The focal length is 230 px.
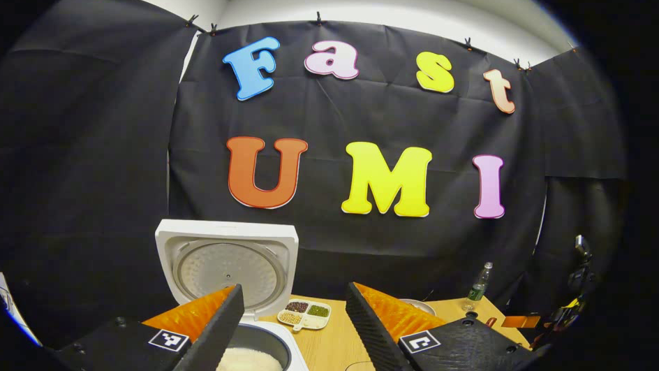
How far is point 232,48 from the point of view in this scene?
0.750 metres

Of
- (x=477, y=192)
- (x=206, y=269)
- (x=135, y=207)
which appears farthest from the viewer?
(x=477, y=192)

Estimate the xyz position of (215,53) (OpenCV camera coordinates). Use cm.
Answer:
(-49.2, -69.4, 74.3)

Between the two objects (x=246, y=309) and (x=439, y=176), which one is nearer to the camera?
(x=246, y=309)

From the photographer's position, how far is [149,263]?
0.595 meters

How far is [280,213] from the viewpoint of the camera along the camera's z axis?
0.771m

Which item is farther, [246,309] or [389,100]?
[389,100]

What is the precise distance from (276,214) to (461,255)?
0.754 metres

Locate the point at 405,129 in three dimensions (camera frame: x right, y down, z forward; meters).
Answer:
(0.290, -0.236, 0.777)

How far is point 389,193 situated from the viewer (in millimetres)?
777

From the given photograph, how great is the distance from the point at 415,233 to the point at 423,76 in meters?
0.704

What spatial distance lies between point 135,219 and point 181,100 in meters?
0.580

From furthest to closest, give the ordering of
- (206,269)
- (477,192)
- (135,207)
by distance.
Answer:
(477,192) → (135,207) → (206,269)

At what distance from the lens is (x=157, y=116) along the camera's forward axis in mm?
624

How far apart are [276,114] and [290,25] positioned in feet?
1.770

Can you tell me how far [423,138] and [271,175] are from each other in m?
0.585

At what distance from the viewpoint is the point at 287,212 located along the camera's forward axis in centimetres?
77.2

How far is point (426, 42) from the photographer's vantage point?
0.747 metres

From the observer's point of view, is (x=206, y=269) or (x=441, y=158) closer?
(x=206, y=269)

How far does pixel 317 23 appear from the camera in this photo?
765 mm

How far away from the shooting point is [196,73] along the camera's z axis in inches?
28.74

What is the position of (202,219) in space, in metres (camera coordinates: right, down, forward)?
(-0.488, 0.147, 0.753)

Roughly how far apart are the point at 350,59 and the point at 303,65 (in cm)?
19.6
